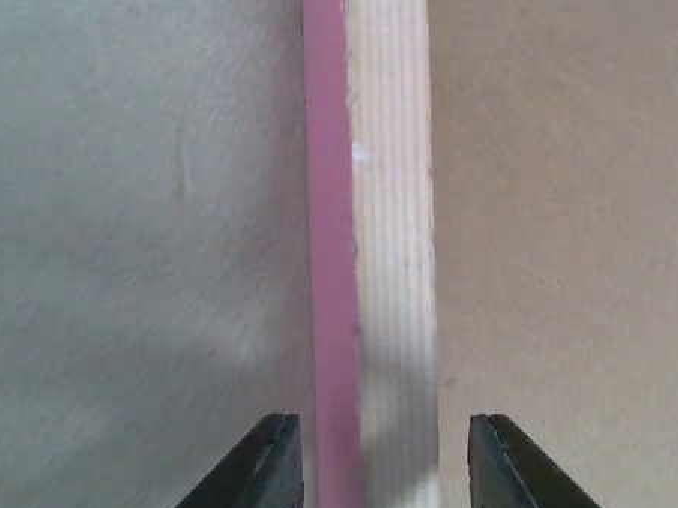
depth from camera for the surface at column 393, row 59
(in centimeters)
9.3

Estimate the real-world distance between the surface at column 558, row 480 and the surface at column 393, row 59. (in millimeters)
65

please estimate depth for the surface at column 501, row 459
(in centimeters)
7.7

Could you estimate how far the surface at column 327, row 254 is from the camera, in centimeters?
10.2

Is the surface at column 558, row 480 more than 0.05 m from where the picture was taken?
yep

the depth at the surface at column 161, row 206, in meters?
0.101

